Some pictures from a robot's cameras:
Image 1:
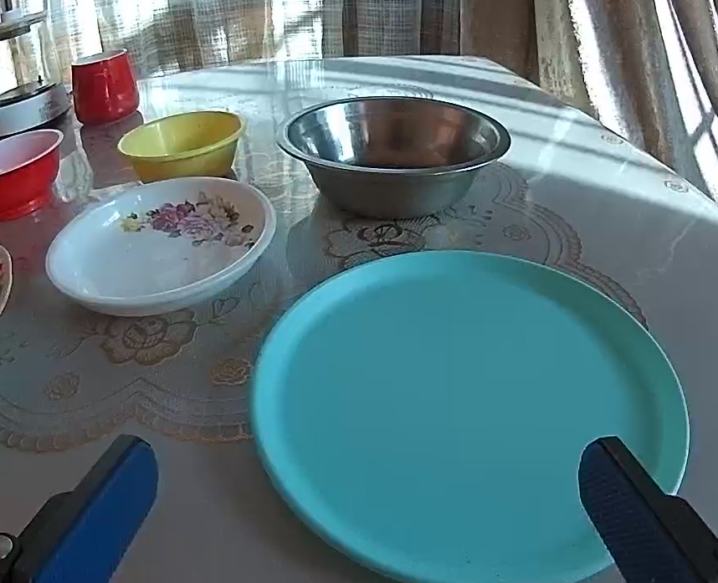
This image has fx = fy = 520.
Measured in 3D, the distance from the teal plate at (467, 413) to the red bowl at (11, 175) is 40 cm.
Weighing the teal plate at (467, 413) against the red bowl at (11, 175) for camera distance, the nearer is the teal plate.
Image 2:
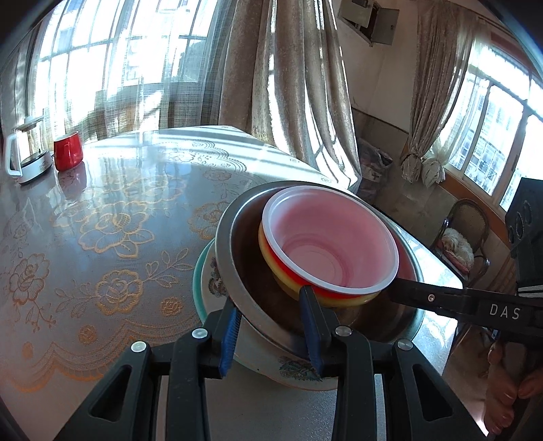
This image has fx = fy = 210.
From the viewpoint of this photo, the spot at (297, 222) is 19 cm away.
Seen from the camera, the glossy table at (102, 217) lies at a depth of 24 cm.
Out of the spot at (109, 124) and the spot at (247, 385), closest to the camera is the spot at (247, 385).
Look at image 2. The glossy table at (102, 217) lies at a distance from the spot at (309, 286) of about 30 cm.
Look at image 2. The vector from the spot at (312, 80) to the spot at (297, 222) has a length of 109 cm.
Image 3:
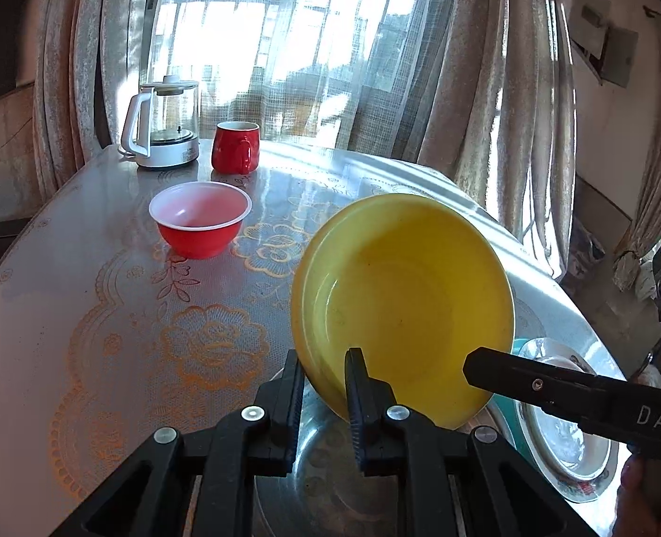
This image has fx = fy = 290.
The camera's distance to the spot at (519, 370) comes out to 10 cm.
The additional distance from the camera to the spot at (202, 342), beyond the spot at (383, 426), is 15 cm.
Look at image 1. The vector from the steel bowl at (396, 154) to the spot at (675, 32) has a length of 90 cm.
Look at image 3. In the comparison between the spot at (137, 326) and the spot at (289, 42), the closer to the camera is the spot at (137, 326).
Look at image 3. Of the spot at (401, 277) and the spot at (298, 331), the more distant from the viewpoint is the spot at (401, 277).
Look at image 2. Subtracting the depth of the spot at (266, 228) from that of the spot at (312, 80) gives 73 cm.
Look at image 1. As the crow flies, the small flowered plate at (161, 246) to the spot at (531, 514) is 28 cm.
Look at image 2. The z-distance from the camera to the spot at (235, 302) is 11 cm.
